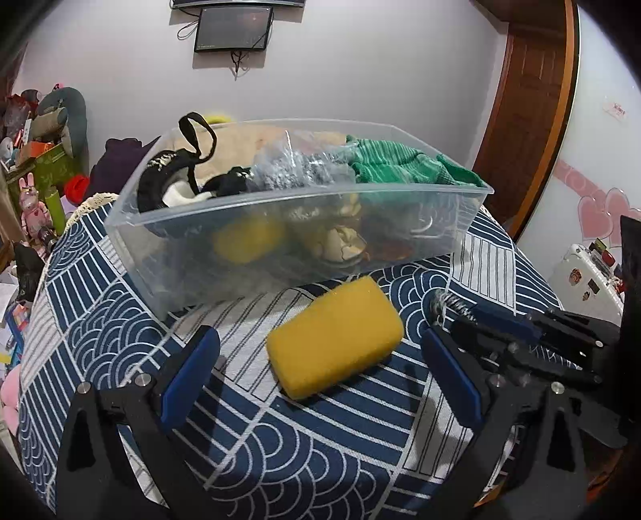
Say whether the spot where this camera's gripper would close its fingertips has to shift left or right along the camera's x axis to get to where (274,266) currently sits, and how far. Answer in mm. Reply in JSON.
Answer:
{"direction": "left", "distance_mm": 25}

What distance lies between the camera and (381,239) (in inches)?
5.94

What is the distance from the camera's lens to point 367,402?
0.351 feet

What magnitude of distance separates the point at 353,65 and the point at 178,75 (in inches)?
40.53

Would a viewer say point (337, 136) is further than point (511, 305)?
Yes

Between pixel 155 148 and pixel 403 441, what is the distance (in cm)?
23.8

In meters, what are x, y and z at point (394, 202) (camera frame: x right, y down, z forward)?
(0.040, -0.031, 0.130)

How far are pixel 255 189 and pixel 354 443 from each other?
0.432 feet

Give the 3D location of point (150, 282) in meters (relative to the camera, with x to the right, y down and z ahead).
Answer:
(-0.090, 0.013, 0.108)

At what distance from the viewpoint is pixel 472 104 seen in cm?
147.6

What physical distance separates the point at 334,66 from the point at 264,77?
1.371ft

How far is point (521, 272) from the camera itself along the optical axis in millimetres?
183

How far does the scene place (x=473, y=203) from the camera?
159 mm

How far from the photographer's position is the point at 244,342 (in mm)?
126

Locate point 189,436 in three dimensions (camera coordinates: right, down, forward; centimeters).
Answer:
(-6.3, 8.6, 8.3)

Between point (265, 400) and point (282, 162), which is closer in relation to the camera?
point (265, 400)

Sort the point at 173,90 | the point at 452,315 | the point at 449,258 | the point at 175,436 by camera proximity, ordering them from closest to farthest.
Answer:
the point at 175,436, the point at 452,315, the point at 449,258, the point at 173,90

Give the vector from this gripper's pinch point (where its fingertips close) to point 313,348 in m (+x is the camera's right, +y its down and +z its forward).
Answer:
(-0.003, 0.002, -0.034)

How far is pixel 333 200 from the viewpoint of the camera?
0.115m

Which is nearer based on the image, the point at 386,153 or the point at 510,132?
the point at 386,153

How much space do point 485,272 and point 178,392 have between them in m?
0.236

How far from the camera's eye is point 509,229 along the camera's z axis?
3.367ft

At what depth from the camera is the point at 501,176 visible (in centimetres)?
155.0

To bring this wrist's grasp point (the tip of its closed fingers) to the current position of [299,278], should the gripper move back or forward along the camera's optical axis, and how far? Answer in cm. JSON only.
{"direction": "forward", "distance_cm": 2.0}

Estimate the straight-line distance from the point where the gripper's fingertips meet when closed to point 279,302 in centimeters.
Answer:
3.1

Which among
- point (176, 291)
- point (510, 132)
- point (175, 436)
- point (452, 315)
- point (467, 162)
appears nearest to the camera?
point (175, 436)

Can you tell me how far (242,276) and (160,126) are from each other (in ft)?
4.929
